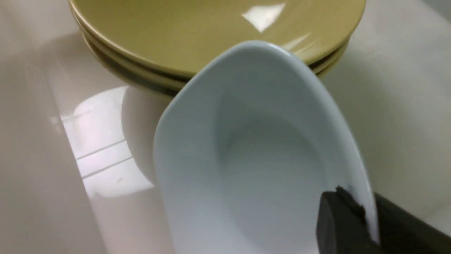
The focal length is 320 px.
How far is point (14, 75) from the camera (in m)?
0.341
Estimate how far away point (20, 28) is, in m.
0.380
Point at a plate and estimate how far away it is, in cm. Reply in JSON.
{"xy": [171, 34], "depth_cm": 30.4}
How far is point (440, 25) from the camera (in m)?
0.408
